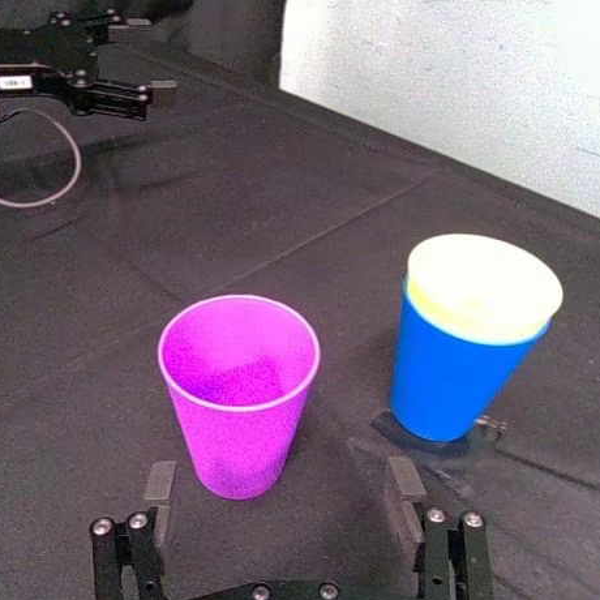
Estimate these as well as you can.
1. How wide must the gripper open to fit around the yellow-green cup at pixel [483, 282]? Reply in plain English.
Around 2.3 inches across.
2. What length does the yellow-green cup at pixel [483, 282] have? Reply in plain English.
Roughly 4.0 inches.
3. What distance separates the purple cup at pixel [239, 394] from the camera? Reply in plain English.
The camera is 10.5 inches from the purple cup at pixel [239, 394].
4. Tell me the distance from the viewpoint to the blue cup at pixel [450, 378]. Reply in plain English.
The camera is 9.1 inches from the blue cup at pixel [450, 378].
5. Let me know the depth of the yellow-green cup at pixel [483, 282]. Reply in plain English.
It's roughly 8.7 inches from the lens.
